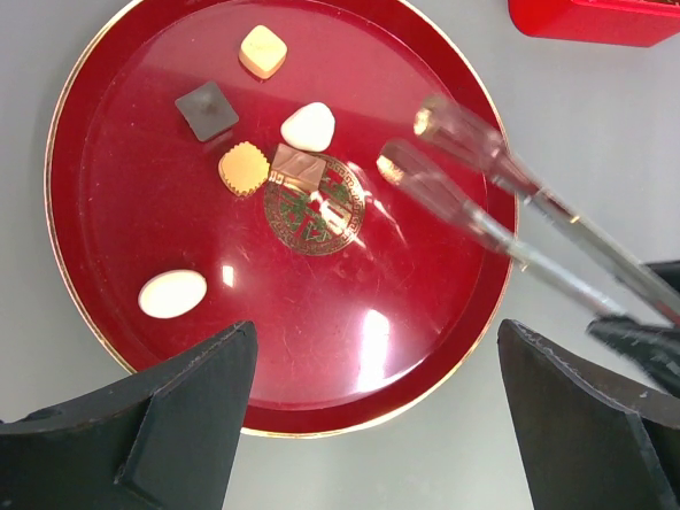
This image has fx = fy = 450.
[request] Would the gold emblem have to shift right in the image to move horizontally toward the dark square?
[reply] no
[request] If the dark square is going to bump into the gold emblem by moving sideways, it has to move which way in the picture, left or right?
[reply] right
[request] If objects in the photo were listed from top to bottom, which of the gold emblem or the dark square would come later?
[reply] the gold emblem
